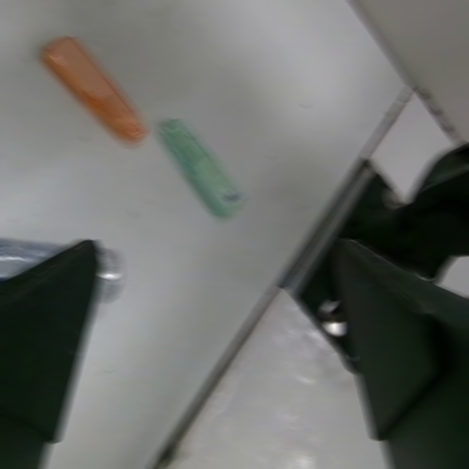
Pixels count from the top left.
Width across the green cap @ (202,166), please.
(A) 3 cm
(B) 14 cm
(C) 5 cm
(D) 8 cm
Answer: (A) 3 cm
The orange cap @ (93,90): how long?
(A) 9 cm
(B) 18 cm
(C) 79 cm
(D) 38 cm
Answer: (A) 9 cm
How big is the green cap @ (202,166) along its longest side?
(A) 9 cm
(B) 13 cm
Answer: (A) 9 cm
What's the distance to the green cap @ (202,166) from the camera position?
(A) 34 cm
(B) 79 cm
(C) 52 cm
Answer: (A) 34 cm
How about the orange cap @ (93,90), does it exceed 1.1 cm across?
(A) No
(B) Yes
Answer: (B) Yes
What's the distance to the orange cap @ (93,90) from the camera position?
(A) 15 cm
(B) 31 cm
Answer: (B) 31 cm
